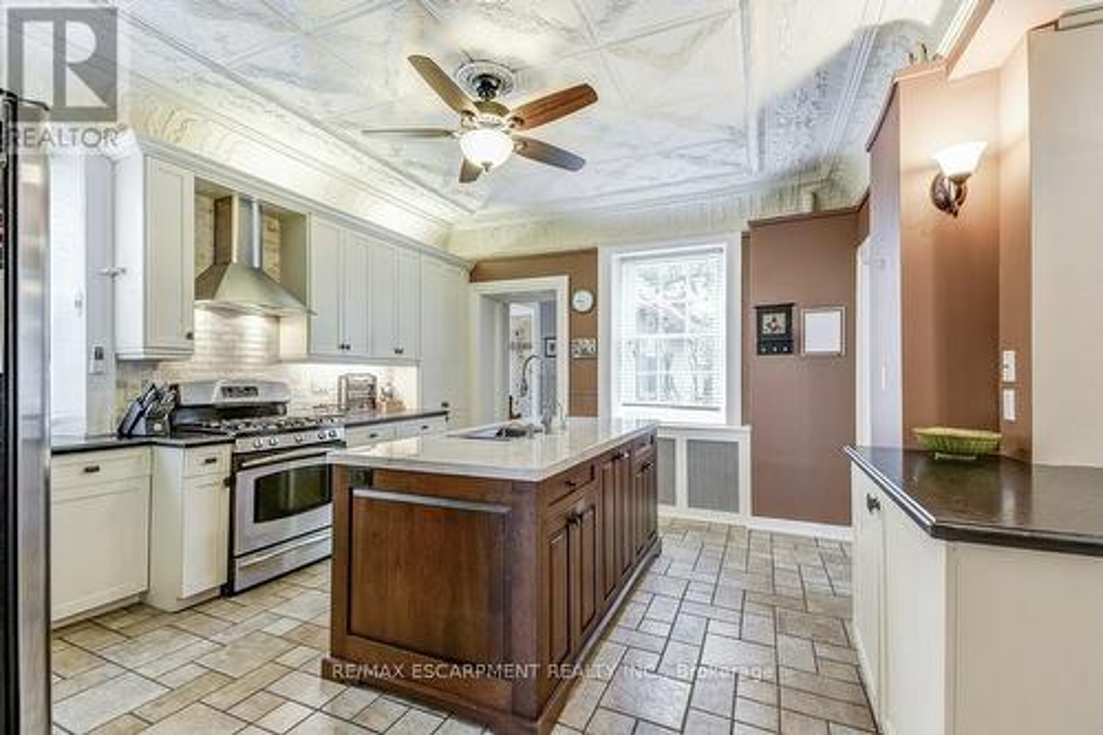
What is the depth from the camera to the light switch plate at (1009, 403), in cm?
205.9
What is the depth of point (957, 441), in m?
1.963
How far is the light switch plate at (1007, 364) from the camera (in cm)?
207.1
